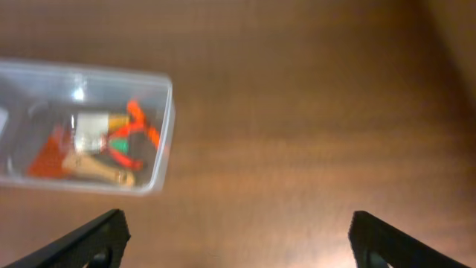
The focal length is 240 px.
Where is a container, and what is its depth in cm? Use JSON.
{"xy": [85, 115], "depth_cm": 42.6}
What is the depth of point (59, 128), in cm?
45.2
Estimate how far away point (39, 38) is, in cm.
52.5
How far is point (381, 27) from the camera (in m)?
0.59
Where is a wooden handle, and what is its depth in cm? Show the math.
Position in the image: (79, 163)
Opposite edges: (63, 160), (133, 176)
Apparent span = √((133 − 63)² + (176 − 160)²) = 72 px
Actual span ≈ 12.8 cm
Distance from the camera = focal length × actual span ÷ apparent span = 240 × 12.8 ÷ 72 = 42.7 cm
